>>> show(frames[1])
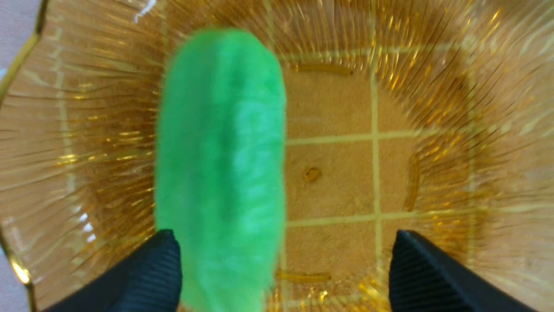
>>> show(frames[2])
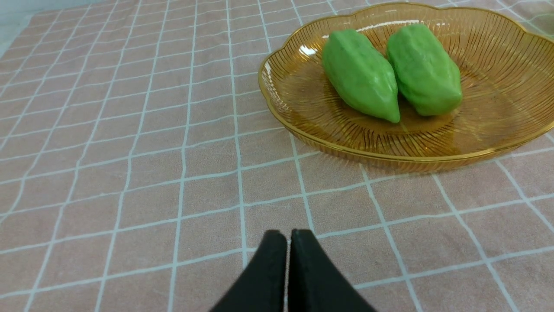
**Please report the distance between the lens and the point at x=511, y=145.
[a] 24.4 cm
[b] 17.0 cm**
[a]

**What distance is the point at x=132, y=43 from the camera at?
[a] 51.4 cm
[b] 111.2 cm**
[a]

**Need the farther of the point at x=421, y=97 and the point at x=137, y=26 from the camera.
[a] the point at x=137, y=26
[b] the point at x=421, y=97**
[a]

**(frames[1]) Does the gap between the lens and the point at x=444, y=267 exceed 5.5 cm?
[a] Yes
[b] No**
[a]

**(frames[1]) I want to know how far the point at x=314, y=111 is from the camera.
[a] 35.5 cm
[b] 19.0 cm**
[b]

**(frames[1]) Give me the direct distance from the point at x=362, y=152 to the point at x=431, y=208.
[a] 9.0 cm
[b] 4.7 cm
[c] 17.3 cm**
[b]

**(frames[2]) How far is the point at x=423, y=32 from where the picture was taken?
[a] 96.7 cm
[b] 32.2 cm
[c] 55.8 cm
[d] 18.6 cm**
[b]

